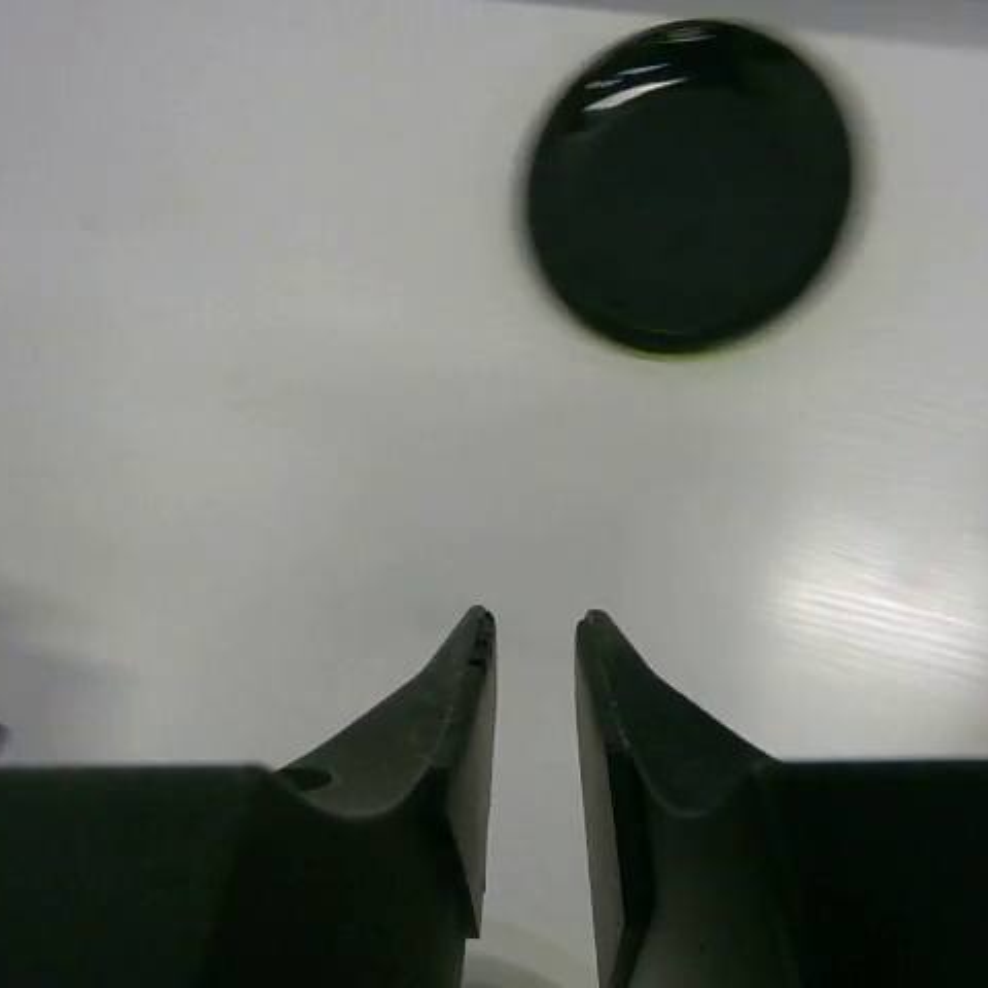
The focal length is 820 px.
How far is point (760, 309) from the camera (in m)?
0.35
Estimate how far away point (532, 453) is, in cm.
38.4
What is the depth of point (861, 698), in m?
0.34
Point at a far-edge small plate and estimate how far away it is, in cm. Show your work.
Pixel: (690, 186)
Endpoints: (567, 308), (810, 65)
Apparent span = √((810 − 567)² + (308 − 65)²) = 344 px
Physical span ≈ 14.5 cm
Distance = focal length × physical span ÷ apparent span = 820 × 14.5 ÷ 344 = 34.6 cm
